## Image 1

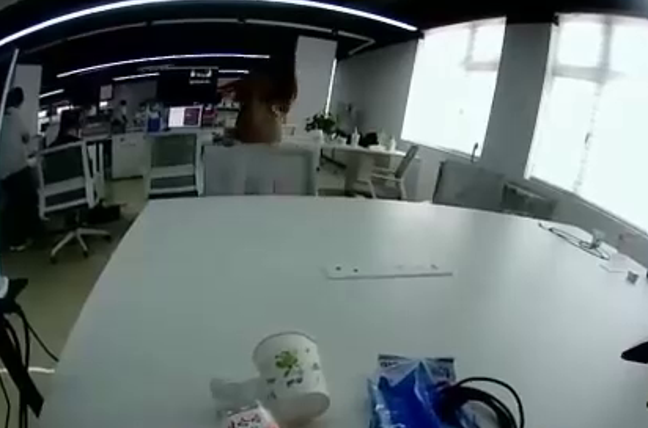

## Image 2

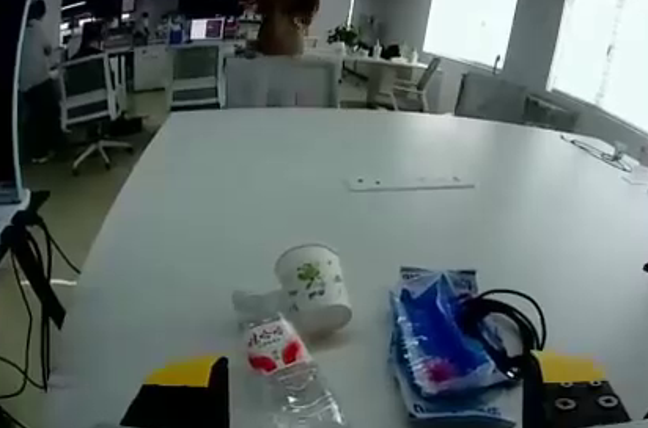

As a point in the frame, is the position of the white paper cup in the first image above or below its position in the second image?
below
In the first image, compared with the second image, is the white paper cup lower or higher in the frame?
lower
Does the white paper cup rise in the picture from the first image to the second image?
yes
